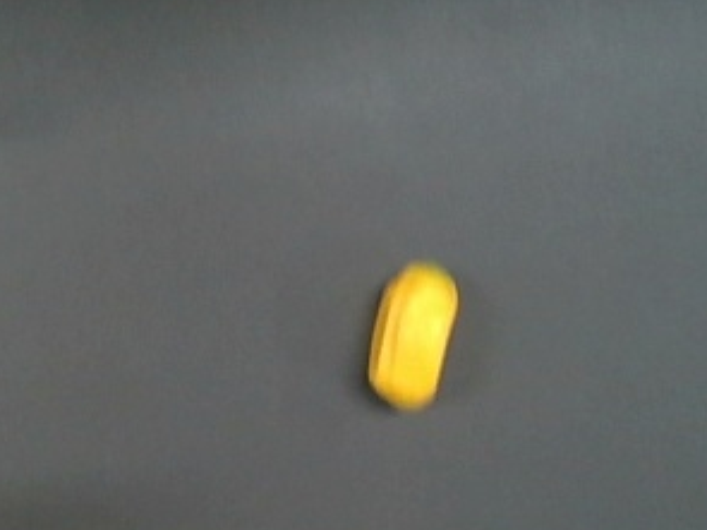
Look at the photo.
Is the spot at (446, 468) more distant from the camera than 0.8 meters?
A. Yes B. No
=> B
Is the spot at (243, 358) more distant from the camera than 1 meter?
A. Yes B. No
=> B
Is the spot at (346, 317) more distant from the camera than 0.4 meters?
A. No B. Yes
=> B
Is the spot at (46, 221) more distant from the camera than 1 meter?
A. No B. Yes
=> A
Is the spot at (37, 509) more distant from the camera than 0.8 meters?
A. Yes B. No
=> B
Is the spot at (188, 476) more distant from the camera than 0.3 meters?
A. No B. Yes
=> B
